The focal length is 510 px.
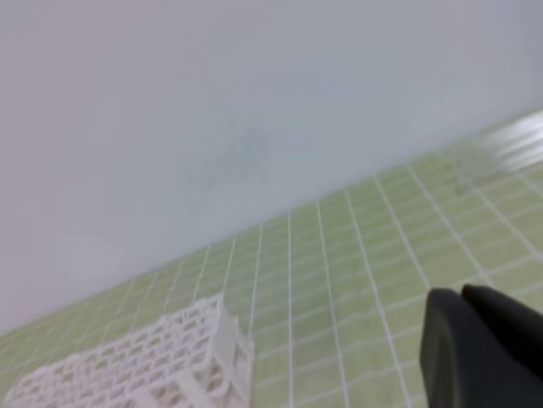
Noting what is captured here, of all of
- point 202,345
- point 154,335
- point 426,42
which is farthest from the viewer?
point 426,42

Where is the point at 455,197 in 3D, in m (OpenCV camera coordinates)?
(0.215, -0.023, 0.579)

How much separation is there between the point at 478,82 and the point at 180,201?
1.519 feet

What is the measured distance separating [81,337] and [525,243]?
1.830 feet

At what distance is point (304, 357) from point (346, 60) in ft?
1.377

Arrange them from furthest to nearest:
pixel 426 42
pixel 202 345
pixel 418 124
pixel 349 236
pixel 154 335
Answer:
pixel 418 124, pixel 426 42, pixel 349 236, pixel 154 335, pixel 202 345

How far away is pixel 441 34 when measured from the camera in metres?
0.676

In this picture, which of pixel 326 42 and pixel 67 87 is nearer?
pixel 326 42

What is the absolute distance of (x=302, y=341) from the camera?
473 mm

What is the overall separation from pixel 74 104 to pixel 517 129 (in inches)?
24.10

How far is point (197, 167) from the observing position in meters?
0.789

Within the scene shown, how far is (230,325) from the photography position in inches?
18.03

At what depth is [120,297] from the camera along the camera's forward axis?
0.777 meters

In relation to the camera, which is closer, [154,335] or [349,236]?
[154,335]

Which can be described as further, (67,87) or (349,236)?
(67,87)

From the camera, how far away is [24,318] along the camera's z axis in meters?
0.896

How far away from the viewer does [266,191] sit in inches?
30.97

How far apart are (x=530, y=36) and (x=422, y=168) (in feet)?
0.712

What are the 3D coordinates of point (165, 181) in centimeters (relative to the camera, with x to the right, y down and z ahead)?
(-15.3, -5.8, 80.8)

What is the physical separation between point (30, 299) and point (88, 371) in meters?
0.477

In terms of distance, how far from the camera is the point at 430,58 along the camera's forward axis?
27.11 inches

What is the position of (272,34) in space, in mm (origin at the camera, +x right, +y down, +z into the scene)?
(13, -244, 688)

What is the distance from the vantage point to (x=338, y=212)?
0.684 meters
